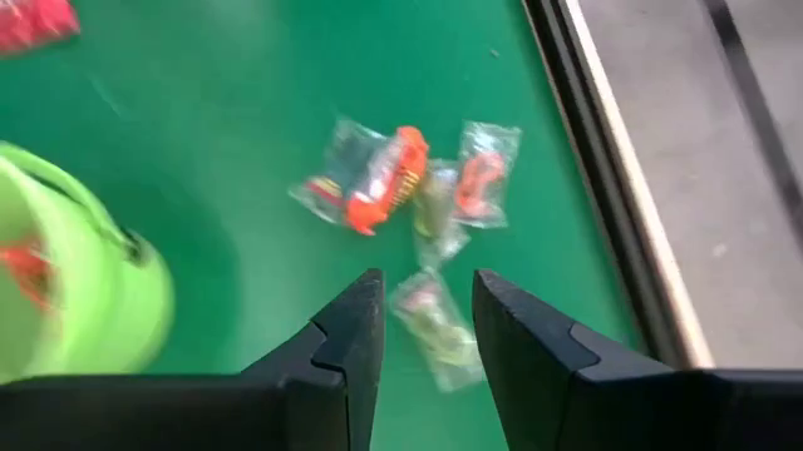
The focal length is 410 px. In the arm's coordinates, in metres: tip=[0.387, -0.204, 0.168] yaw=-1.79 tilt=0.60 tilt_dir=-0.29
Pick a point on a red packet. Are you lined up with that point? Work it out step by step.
Red packet: at (38, 20)
Going straight down, the gripper lands at: (405, 311)
Error right in the picture ≈ -0.260 m
Error up in the picture ≈ 0.199 m
Picture right, in the arm's axes = (cos(yaw), sin(yaw)) = (cos(-1.79), sin(-1.79)) = (-0.217, -0.976)
Picture up, in the arm's axes = (-sin(yaw), cos(yaw)) = (0.976, -0.217)
Move = error right · picture right + error up · picture up = -0.260 · (-0.217, -0.976) + 0.199 · (0.976, -0.217) = (0.251, 0.211) m
Target = tip + move = (0.387, -0.204) + (0.251, 0.211) = (0.638, 0.007) m
Length of the move = √(0.251² + 0.211²) = 0.328 m
Lined up (within 0.02 m)? 0.328 ≥ 0.02, so no
